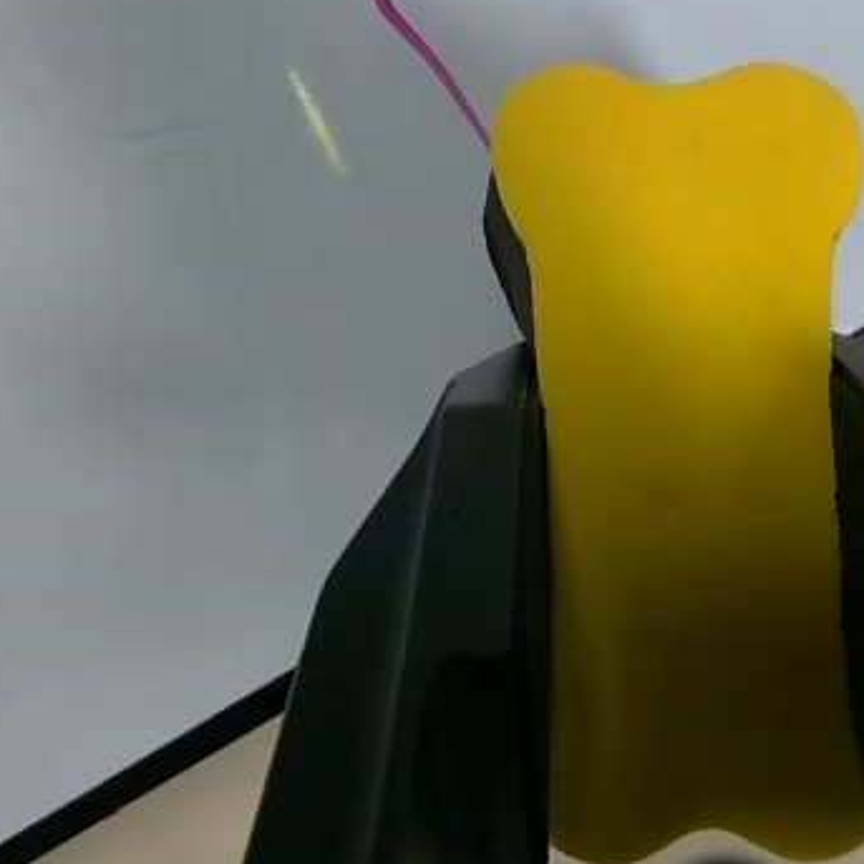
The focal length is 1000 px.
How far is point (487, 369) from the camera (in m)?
0.084
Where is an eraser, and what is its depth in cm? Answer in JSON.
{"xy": [688, 439], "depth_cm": 7.9}
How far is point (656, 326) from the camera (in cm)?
8.0
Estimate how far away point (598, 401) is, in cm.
7.9
